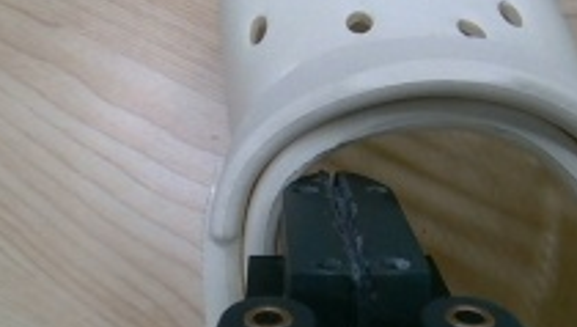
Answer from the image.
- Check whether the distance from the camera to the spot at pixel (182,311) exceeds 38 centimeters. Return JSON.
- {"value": false}
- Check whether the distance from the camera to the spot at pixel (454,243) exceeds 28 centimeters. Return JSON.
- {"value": false}
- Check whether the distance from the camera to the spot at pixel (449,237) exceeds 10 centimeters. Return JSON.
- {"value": true}
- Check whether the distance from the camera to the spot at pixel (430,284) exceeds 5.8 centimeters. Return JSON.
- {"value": true}
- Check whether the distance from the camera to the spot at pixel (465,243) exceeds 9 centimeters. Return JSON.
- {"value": true}
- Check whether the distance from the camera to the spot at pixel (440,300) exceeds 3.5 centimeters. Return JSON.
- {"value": true}
